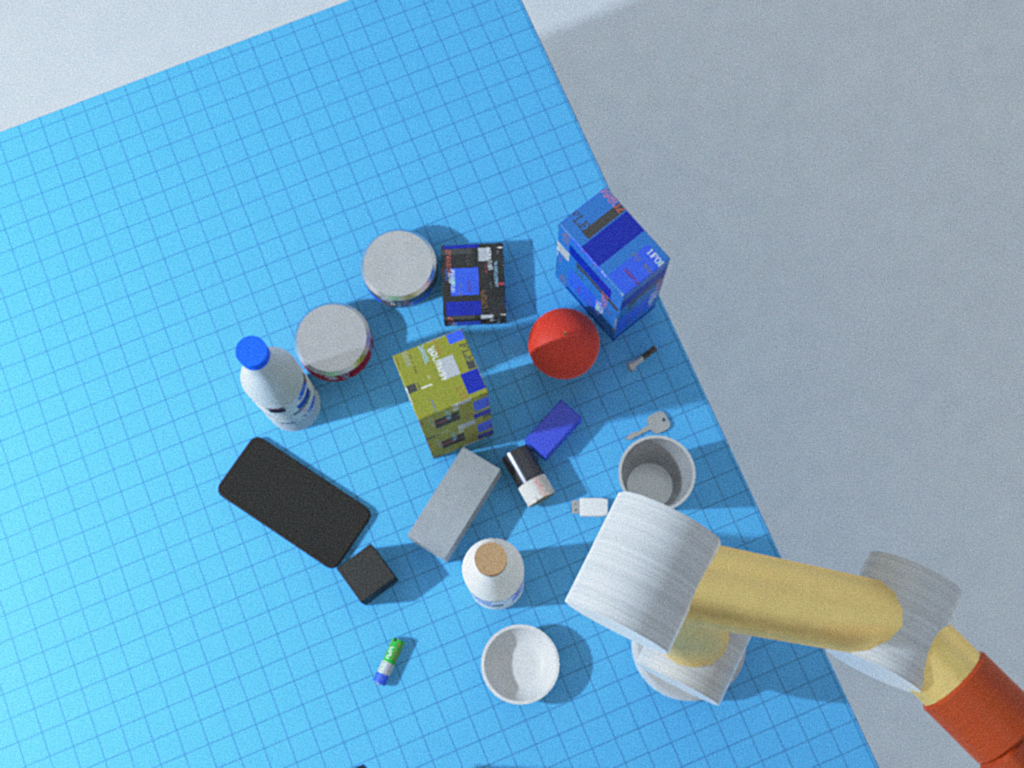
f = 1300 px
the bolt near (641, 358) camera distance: 1.5 metres
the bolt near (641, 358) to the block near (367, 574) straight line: 0.4 metres
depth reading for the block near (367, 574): 1.4 metres
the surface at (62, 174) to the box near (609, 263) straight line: 0.7 metres
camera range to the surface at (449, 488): 1.4 metres
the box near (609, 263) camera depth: 1.3 metres
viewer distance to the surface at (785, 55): 2.4 metres
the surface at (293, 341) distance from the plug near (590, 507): 0.4 metres
